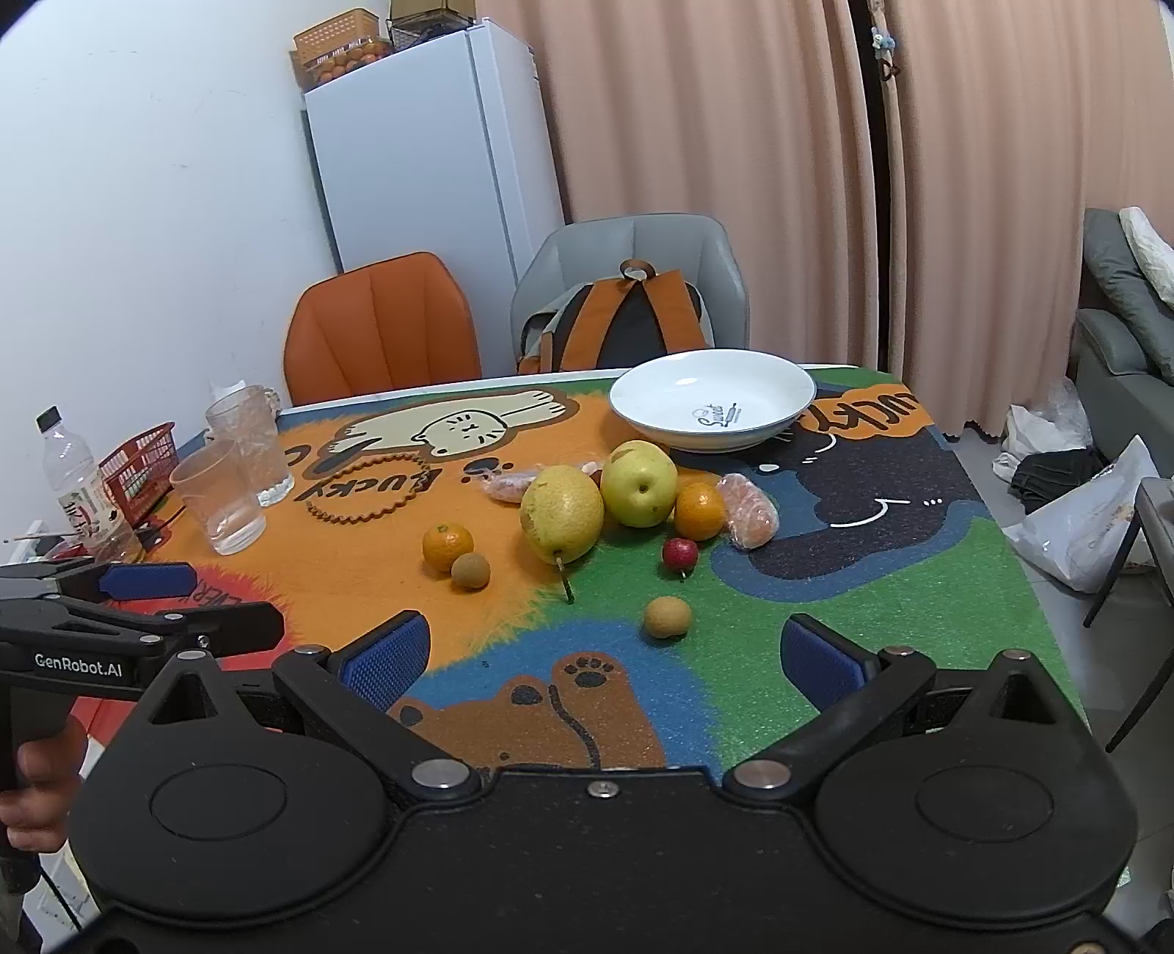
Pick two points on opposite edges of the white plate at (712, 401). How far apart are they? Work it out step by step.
Physical size: about 19.6 cm
Opposite edges: (609, 401), (813, 401)
Size in pixels = 813 - 609 = 204 px
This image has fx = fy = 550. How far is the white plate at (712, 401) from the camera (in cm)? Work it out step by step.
Distance = focal length * physical size / size in pixels = 550 * 19.6 / 204 = 52.8 cm
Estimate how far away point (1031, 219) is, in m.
1.215
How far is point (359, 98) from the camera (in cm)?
100.1
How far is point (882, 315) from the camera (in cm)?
155.5
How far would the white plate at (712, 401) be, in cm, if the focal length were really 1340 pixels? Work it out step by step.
Distance = focal length * physical size / size in pixels = 1340 * 19.6 / 204 = 128.7 cm
